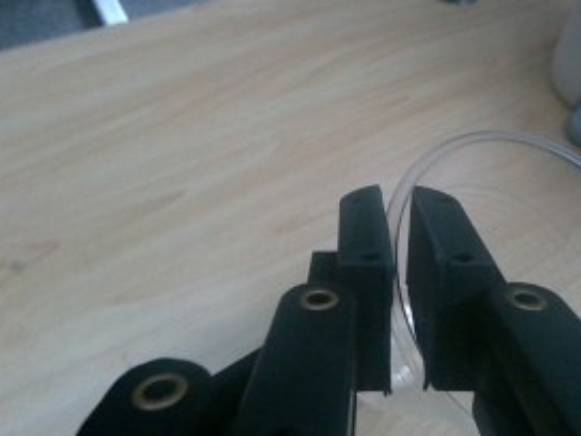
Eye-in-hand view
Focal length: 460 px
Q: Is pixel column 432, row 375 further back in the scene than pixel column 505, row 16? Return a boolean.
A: False
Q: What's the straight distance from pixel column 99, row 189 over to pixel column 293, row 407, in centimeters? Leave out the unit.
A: 26.9
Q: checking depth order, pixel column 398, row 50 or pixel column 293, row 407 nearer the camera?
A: pixel column 293, row 407
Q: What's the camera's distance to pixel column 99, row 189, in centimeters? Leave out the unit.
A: 29.4
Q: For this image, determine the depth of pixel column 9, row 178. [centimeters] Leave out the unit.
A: 30.1
